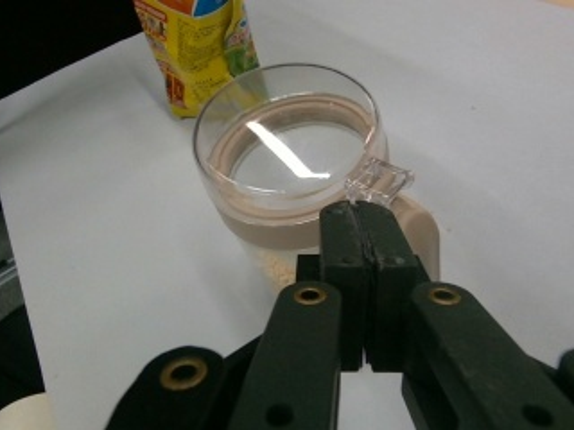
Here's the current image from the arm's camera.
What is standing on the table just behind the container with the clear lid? A colourful printed packet
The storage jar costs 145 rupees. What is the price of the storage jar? The storage jar costs 145 rupees.
Say how far pixel (262, 129) is from the yellow printed plastic pouch near (198, 47). Roughly is fine. Tell me briefly. About 141 mm.
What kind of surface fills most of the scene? It is a plain, smooth white tabletop.
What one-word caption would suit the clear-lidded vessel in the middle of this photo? Container
what is distance of the point near (555, 151) to the camera
Roughly is fine. Tell me briefly. 240 mm.
Find the real distance, not the image one, between pixel (332, 223) and the point near (555, 151). Roughly is fine. Answer in a sentence. It comes to 224 mm.
